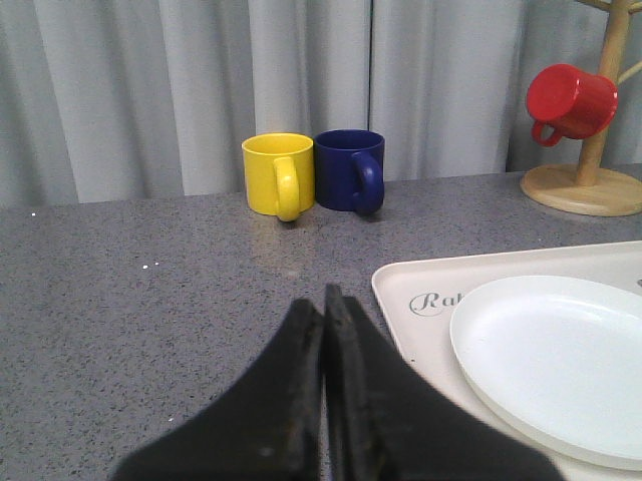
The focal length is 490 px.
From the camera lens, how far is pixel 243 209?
0.625 metres

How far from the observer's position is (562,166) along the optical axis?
0.696m

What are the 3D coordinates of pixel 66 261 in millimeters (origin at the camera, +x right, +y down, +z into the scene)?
(-268, 45, 520)

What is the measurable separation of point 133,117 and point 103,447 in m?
0.452

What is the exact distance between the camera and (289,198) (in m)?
0.548

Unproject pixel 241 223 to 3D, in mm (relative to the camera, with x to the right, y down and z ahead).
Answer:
(-96, 7, 587)

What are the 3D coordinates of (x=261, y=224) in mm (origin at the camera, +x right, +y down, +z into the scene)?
(-72, 8, 586)

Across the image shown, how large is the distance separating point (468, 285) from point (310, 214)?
0.726 feet

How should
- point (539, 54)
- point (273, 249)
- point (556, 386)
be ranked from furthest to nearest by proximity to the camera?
point (539, 54) > point (273, 249) > point (556, 386)

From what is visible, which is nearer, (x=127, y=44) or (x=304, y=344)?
(x=304, y=344)

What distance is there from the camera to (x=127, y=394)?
347 mm

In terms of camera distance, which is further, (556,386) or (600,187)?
(600,187)

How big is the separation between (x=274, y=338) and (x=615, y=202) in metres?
0.609

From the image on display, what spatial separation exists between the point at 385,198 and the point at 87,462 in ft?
1.466

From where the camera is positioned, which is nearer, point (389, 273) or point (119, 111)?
point (389, 273)

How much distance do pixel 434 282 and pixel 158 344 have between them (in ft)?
0.815

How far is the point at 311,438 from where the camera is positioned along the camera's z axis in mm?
74

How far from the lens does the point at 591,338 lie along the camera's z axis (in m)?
0.383

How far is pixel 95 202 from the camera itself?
65.8 centimetres

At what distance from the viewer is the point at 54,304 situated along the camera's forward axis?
1.477 feet

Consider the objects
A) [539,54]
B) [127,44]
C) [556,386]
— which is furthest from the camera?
[539,54]

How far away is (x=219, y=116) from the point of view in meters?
0.645

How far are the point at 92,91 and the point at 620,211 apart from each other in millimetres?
646
